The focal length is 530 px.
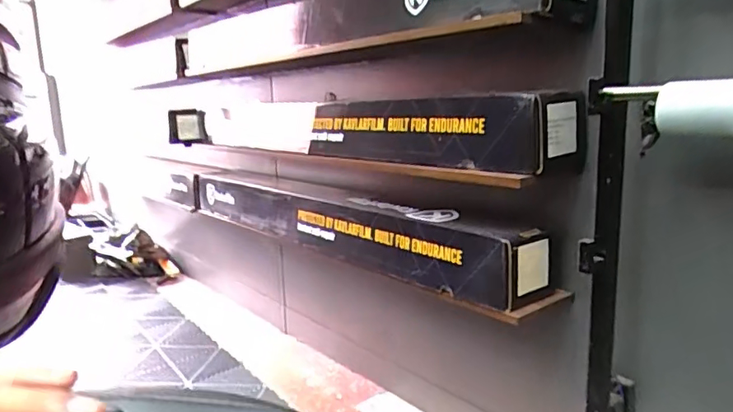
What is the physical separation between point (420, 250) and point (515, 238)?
9.18 inches

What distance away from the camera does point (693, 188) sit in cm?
89.5

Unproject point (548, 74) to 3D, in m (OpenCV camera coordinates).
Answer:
(0.458, -0.330, 1.330)

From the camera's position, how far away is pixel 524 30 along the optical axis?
1.15 meters

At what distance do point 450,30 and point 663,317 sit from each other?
707 millimetres

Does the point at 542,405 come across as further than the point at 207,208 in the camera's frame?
No

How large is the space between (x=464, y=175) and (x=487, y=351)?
19.76 inches

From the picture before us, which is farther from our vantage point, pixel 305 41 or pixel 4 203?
pixel 305 41

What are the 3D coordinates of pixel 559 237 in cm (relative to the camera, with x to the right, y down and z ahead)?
(40.2, 6.6, 110.3)

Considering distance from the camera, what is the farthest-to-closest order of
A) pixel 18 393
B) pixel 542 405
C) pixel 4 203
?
pixel 542 405 > pixel 4 203 > pixel 18 393

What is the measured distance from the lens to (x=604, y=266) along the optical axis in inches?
37.07

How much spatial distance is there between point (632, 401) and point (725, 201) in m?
0.45

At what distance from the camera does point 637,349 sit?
1067mm

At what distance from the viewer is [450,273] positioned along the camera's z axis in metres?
1.14

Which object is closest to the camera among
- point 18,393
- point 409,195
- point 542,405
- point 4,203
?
point 18,393

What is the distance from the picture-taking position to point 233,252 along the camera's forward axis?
94.38 inches

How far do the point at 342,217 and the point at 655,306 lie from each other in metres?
0.78

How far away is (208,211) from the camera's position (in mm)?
2130

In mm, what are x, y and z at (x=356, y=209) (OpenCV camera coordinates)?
(-28, 10, 1462)

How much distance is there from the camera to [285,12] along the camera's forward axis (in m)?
1.58

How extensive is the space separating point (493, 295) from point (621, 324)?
27.0cm

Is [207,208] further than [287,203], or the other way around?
[207,208]

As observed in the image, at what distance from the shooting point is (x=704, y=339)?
1.01 meters
